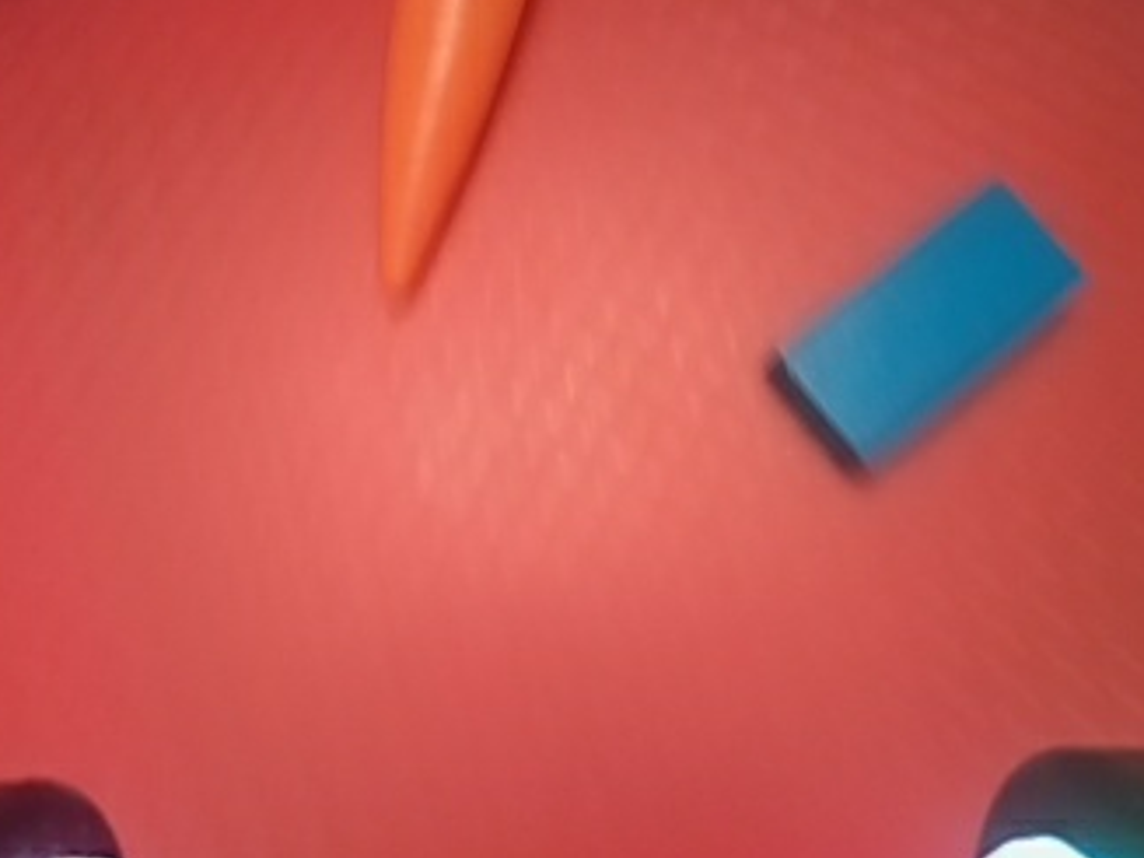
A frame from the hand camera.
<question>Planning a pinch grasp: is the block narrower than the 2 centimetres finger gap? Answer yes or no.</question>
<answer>No</answer>
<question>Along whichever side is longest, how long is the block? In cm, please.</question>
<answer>6.6 centimetres</answer>
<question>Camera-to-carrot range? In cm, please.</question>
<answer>25.5 centimetres</answer>
